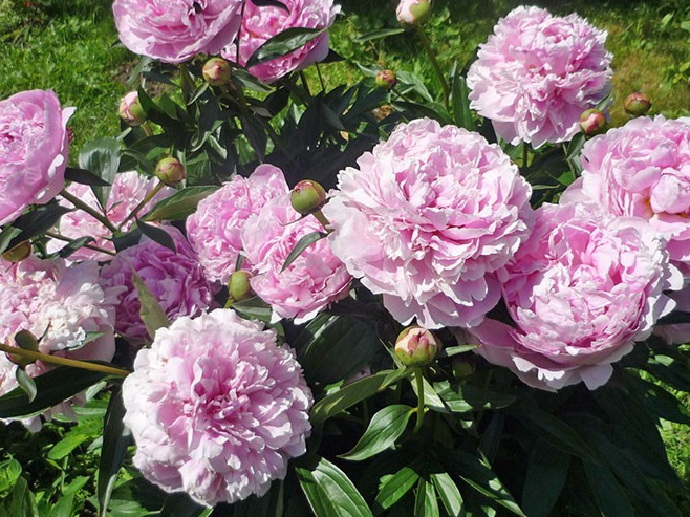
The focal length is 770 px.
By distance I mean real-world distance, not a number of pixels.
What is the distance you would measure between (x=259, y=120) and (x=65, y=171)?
32 centimetres

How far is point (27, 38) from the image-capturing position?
4492 mm

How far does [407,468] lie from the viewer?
1.01m

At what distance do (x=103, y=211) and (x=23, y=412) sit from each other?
0.96ft

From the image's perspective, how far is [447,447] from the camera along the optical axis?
1050 millimetres

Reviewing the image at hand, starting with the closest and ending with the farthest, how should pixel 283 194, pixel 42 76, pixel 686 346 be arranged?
pixel 283 194
pixel 686 346
pixel 42 76

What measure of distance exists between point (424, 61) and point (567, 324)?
120 inches

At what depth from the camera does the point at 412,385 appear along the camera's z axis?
38.8 inches

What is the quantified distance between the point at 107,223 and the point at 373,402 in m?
0.46

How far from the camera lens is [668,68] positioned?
3.41m

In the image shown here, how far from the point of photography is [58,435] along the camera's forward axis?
2.12 metres

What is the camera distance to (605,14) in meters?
4.04

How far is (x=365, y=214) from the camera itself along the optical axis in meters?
0.81

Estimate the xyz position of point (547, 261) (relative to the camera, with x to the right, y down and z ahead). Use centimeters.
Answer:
(22, 0, 84)

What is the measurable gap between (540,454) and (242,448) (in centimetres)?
43

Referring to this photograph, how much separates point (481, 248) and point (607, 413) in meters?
0.41

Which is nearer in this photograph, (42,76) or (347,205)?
(347,205)

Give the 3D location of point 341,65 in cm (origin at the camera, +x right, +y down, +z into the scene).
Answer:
(-2, -97, 384)

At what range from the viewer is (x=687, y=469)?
203 cm

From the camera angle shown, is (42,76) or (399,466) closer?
(399,466)

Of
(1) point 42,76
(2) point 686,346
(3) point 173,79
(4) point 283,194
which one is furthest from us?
(1) point 42,76

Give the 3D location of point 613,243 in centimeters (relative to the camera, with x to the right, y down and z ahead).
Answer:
(29, -2, 82)

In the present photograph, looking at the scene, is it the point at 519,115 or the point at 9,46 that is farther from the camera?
the point at 9,46
